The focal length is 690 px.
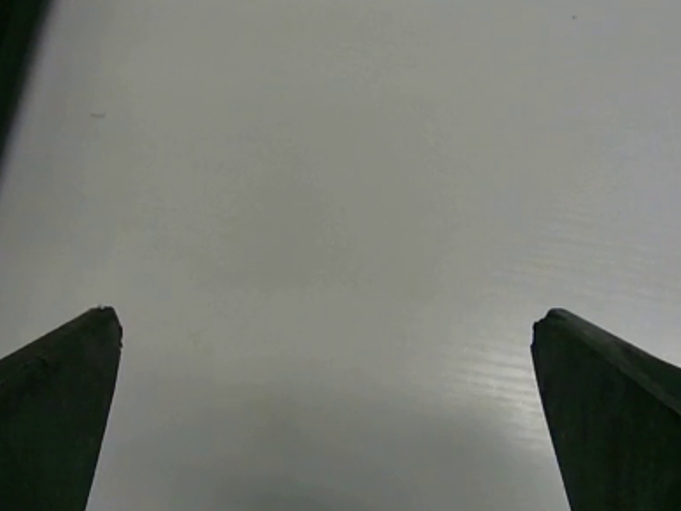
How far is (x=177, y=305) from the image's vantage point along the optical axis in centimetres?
36.2

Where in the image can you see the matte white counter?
[466,60]

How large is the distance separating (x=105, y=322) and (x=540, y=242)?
0.798 ft

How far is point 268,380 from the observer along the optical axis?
1.128 feet

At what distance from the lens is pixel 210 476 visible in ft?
1.11

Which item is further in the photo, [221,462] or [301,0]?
[301,0]

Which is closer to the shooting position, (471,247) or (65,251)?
(471,247)

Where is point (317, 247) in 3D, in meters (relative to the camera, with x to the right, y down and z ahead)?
(-0.012, -0.004, 0.355)

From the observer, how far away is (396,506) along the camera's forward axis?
31.9cm

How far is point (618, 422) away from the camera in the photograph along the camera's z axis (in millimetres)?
107

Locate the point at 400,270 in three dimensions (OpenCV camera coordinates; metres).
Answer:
(0.030, 0.007, 0.345)

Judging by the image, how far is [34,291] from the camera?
14.91 inches

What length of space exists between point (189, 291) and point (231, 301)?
2.4cm

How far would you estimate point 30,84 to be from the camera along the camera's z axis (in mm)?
413

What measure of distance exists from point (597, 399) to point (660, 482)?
22mm

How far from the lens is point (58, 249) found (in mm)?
382

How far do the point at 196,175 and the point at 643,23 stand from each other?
250 millimetres

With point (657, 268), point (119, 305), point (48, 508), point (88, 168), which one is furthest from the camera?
point (88, 168)
